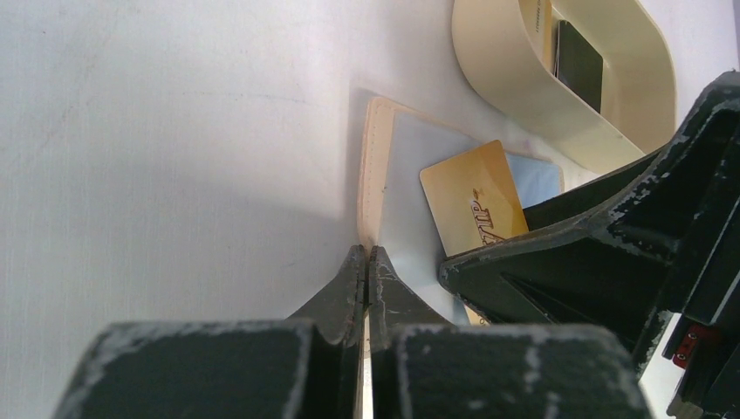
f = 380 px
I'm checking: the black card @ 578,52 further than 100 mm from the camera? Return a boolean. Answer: True
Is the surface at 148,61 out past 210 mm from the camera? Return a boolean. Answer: False
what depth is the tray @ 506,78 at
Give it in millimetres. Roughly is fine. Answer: 179
